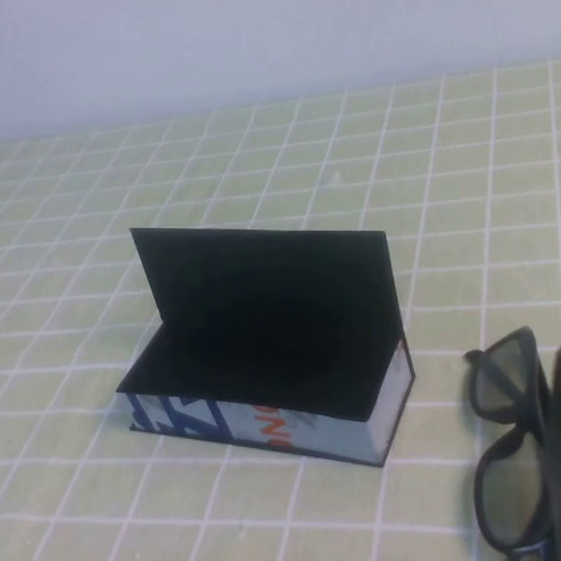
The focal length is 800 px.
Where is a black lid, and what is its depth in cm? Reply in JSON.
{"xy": [281, 318], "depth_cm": 46.8}
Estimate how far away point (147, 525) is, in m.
0.451
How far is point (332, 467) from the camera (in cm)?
45.6
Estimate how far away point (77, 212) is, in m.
0.797
